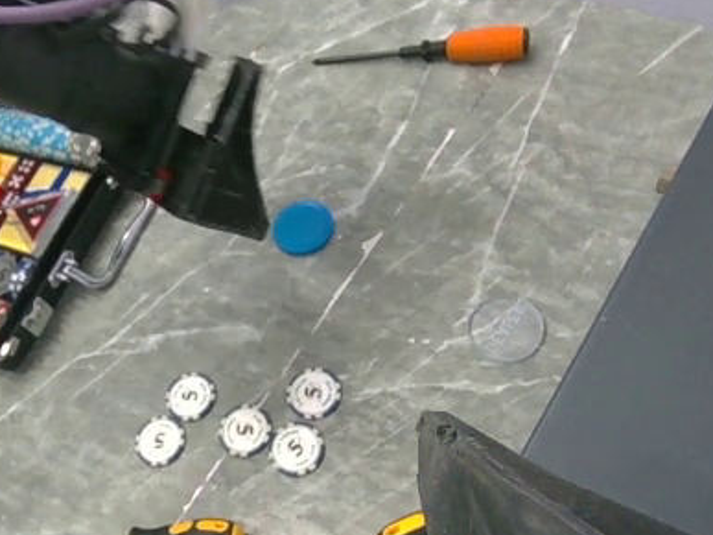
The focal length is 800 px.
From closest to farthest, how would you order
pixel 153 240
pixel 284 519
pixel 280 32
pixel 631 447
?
1. pixel 631 447
2. pixel 284 519
3. pixel 153 240
4. pixel 280 32

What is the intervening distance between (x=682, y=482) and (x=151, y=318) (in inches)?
19.62

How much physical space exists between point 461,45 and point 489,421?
13.00 inches

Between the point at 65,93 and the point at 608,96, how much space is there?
1.416 ft

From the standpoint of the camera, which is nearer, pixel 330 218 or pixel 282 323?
pixel 282 323

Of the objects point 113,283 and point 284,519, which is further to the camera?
point 113,283

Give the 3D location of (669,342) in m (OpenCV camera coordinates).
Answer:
(0.082, 0.021, 0.232)

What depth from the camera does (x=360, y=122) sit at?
711mm

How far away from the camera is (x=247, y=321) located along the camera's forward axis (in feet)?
2.06

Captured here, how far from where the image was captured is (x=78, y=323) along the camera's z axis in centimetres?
65.5

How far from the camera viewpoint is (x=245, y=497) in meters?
0.55

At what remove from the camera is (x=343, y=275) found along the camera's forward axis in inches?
24.95

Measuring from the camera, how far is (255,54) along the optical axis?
2.569 feet

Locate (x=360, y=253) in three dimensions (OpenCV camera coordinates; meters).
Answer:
(0.000, -0.010, 0.642)

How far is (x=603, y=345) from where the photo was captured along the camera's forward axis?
0.23 metres

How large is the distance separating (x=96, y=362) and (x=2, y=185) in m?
0.21

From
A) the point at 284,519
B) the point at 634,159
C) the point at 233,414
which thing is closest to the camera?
the point at 284,519

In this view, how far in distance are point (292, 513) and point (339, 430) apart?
0.07 meters

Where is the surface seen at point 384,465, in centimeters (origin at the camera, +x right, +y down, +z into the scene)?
(1.7, 13.5, 54.8)

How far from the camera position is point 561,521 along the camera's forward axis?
3.68 inches

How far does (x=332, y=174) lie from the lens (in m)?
0.69

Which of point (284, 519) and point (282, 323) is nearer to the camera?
point (284, 519)

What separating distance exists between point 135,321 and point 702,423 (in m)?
0.51
